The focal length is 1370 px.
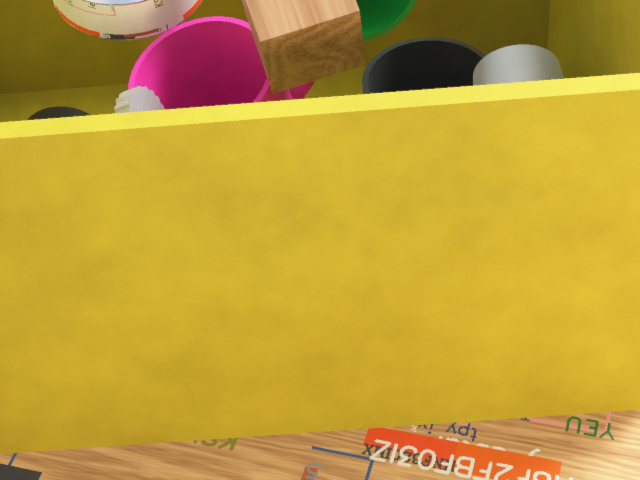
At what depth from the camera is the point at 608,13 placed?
682mm

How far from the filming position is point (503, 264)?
62.4cm

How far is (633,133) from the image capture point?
0.567 metres

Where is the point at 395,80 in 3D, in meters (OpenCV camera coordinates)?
(0.044, -0.092, 0.791)

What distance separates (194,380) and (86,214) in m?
0.125

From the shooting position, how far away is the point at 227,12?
87.4 cm

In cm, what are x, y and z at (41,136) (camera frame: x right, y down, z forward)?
(-11.4, -4.2, 55.8)

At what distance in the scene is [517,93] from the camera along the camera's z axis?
553 mm

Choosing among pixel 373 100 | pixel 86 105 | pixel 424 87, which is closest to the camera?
pixel 373 100

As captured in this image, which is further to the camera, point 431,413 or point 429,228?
point 431,413

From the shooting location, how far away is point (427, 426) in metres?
0.712

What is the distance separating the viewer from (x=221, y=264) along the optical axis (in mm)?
618

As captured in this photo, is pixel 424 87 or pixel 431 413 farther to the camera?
pixel 424 87

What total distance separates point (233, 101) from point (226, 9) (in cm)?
12.8

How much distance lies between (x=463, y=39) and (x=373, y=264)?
31.8 centimetres

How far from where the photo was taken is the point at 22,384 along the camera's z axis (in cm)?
67.7

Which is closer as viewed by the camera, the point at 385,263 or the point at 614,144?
the point at 614,144

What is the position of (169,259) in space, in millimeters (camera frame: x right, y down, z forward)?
(-68, 9, 614)

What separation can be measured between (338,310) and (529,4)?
0.323 metres

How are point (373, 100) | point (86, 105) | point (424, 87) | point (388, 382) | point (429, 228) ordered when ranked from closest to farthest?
point (373, 100) < point (429, 228) < point (388, 382) < point (424, 87) < point (86, 105)

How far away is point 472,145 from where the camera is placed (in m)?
0.569

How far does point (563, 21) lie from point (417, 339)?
26.4cm

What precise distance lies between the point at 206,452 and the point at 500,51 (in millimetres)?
257
